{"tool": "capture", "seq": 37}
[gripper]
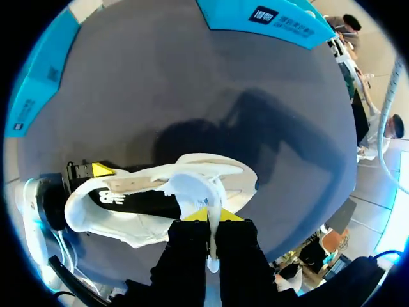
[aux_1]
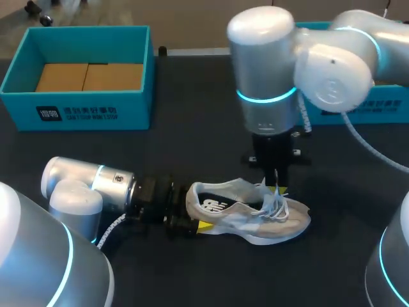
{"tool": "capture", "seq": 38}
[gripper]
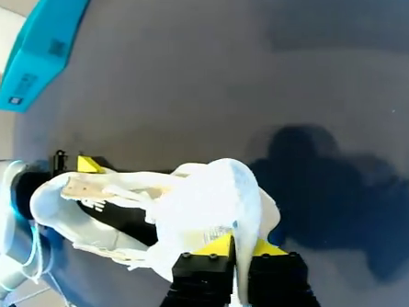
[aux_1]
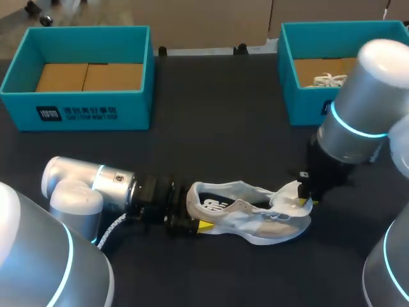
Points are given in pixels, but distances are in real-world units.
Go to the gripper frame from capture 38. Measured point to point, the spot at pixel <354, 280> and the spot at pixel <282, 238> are 4.6 in apart.
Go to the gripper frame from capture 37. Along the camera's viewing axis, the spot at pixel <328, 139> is 11.7 in out.
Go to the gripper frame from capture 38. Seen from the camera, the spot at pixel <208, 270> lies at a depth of 2.8 in.
